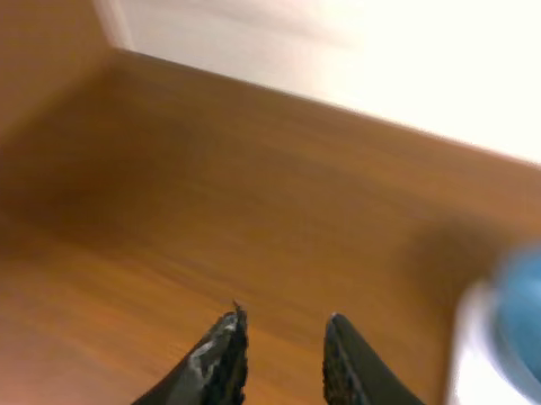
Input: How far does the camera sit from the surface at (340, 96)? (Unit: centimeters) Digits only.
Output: 62.4
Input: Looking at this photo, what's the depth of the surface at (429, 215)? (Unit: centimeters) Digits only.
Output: 48.7
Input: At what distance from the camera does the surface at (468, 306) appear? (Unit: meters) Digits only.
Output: 0.405
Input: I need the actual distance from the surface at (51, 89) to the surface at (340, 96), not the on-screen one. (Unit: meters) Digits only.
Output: 0.514
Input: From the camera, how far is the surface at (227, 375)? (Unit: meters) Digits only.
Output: 0.065
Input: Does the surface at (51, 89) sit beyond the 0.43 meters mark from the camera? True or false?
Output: True
